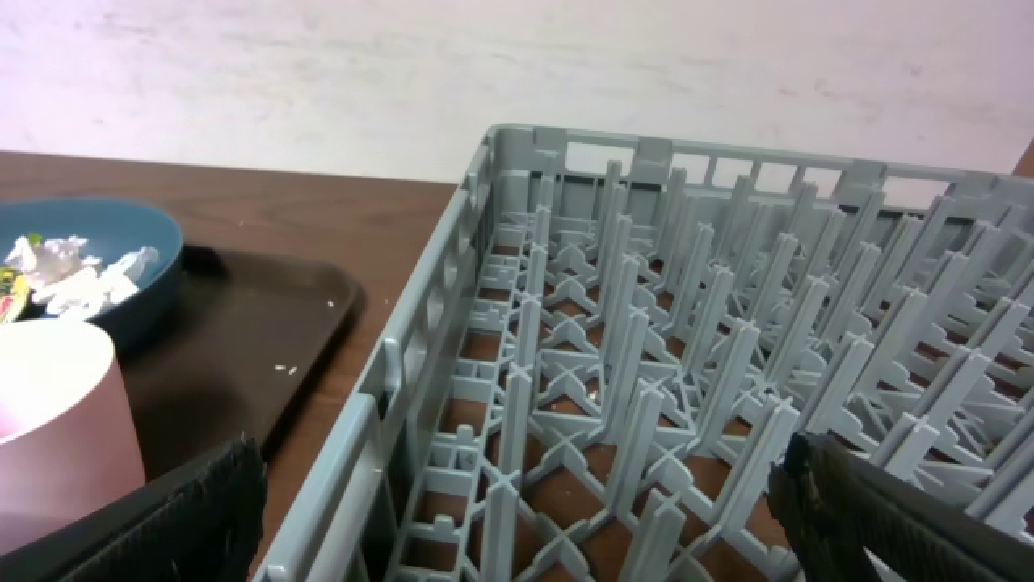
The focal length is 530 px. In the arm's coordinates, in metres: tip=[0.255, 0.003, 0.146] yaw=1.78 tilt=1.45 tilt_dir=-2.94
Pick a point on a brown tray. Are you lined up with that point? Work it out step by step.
Brown tray: at (267, 307)
Where the gripper would land, going straight down: below the picture
Offset right in the picture ≈ -0.177 m
Offset up in the picture ≈ 0.257 m
Picture right, in the arm's axes = (cos(yaw), sin(yaw)) = (cos(1.78), sin(1.78)) = (-0.208, 0.978)
Picture up, in the arm's axes = (-sin(yaw), cos(yaw)) = (-0.978, -0.208)
Move = offset right · picture right + offset up · picture up = -0.177 · (-0.208, 0.978) + 0.257 · (-0.978, -0.208) = (-0.215, -0.227) m
Target = tip + move = (0.255, 0.003) + (-0.215, -0.227) = (0.040, -0.224) m
Length of the move = √((-0.215)² + (-0.227)²) = 0.313 m
Lined up (within 0.02 m)? 0.313 ≥ 0.02, so no
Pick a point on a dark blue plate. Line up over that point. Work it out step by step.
Dark blue plate: at (123, 225)
Where the gripper would land, going straight down: below the picture
Offset right in the picture ≈ -0.297 m
Offset up in the picture ≈ 0.299 m
Picture right, in the arm's axes = (cos(yaw), sin(yaw)) = (cos(1.78), sin(1.78)) = (-0.208, 0.978)
Picture up, in the arm's axes = (-sin(yaw), cos(yaw)) = (-0.978, -0.208)
Move = offset right · picture right + offset up · picture up = -0.297 · (-0.208, 0.978) + 0.299 · (-0.978, -0.208) = (-0.231, -0.353) m
Target = tip + move = (0.255, 0.003) + (-0.231, -0.353) = (0.024, -0.350) m
Length of the move = √((-0.231)² + (-0.353)²) = 0.422 m
Lined up already (within 0.02 m)? 0.422 ≥ 0.02, so no
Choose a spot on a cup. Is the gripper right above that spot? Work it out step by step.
Cup: at (70, 447)
Where the gripper would land, going straight down: below the picture
Offset right in the picture ≈ -0.163 m
Offset up in the picture ≈ 0.070 m
Picture right, in the arm's axes = (cos(yaw), sin(yaw)) = (cos(1.78), sin(1.78)) = (-0.208, 0.978)
Picture up, in the arm's axes = (-sin(yaw), cos(yaw)) = (-0.978, -0.208)
Move = offset right · picture right + offset up · picture up = -0.163 · (-0.208, 0.978) + 0.070 · (-0.978, -0.208) = (-0.035, -0.174) m
Target = tip + move = (0.255, 0.003) + (-0.035, -0.174) = (0.220, -0.171) m
Length of the move = √((-0.035)² + (-0.174)²) = 0.177 m
Lined up (within 0.02 m)? 0.177 ≥ 0.02, so no
